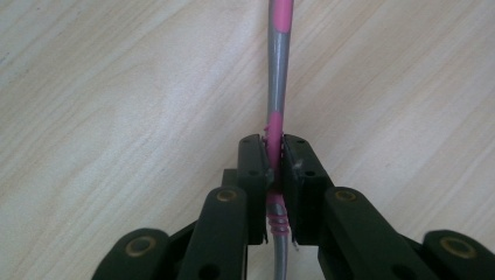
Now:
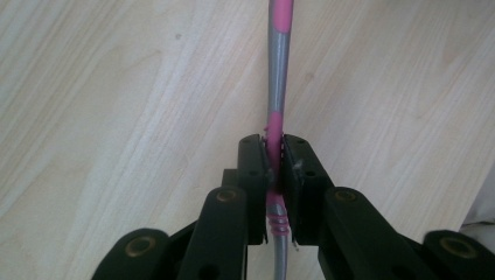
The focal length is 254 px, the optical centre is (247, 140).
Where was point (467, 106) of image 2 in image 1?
out of view
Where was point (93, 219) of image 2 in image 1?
[233, 71]
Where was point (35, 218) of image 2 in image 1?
[173, 51]
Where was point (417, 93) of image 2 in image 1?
out of view
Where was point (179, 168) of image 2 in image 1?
[337, 42]
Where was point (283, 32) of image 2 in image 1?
moved
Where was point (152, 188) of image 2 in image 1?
[303, 55]
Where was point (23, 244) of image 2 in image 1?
[154, 75]
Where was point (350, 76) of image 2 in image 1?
out of view
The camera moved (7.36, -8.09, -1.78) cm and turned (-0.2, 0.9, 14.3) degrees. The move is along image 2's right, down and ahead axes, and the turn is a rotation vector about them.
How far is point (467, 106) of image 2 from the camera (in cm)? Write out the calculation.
Match in image 1: out of view, so can't triangulate
Depth by eye ~ 18.0 cm
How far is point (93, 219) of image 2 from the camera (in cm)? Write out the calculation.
Match in image 1: (233, 71)
Lens distortion: small
Without the rotation = (233, 71) rotated by (0.2, -0.9, -14.3) degrees = (212, 76)
Shift in y = 76 - 219 = -143 px
Pixels from centre = 76 - 140 = -64 px
Depth = (focal length * move down - pixels from centre * move ahead) / shift = (254 * (-8.09) - (-64) * (-1.78)) / (-143) = (-2054.86 - 113.92) / (-143) = -2168.78 / (-143) = 15.2 cm
